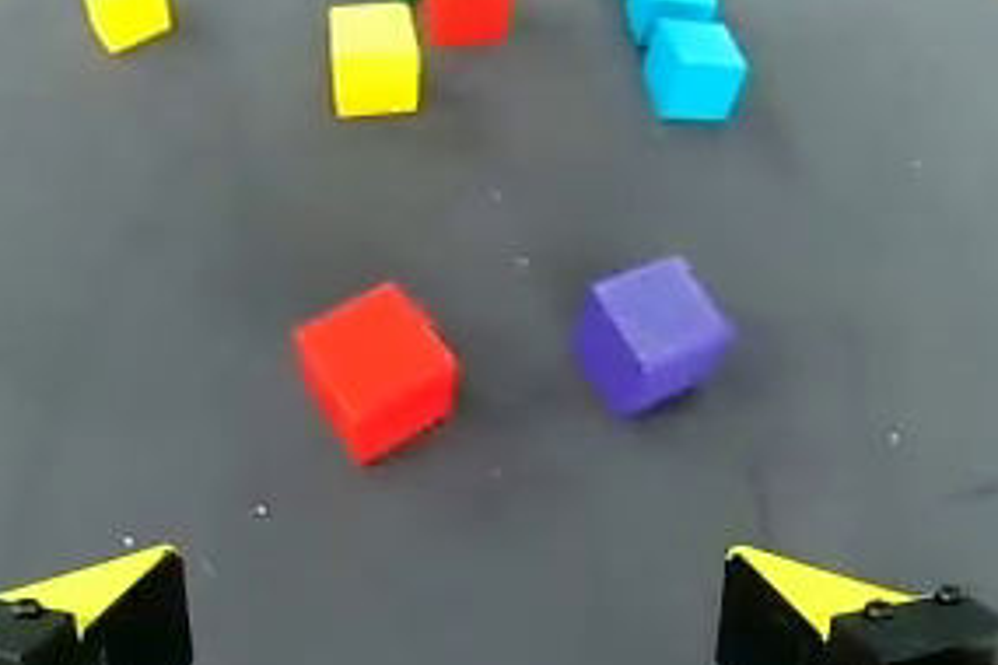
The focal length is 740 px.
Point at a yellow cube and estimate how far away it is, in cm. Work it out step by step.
Pixel: (369, 36)
Edge pixels: (330, 61), (418, 61)
Size in pixels = 418 − 330 = 88 px
True size ≈ 3.1 cm
Distance = focal length × true size ÷ size in pixels = 740 × 3.1 ÷ 88 = 26.1 cm
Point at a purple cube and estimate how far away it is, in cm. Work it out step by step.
Pixel: (649, 334)
Edge pixels: (581, 367), (713, 301)
Size in pixels = √((713 − 581)² + (367 − 301)²) = 148 px
True size ≈ 4.1 cm
Distance = focal length × true size ÷ size in pixels = 740 × 4.1 ÷ 148 = 20.5 cm
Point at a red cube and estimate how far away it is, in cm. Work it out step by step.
Pixel: (376, 362)
Edge pixels: (341, 306), (417, 432)
Size in pixels = √((417 − 341)² + (432 − 306)²) = 147 px
True size ≈ 3.7 cm
Distance = focal length × true size ÷ size in pixels = 740 × 3.7 ÷ 147 = 18.6 cm
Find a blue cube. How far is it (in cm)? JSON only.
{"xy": [695, 64], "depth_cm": 26.1}
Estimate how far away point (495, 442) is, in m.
0.20
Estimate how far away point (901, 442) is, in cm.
20.7
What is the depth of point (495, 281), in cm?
23.0
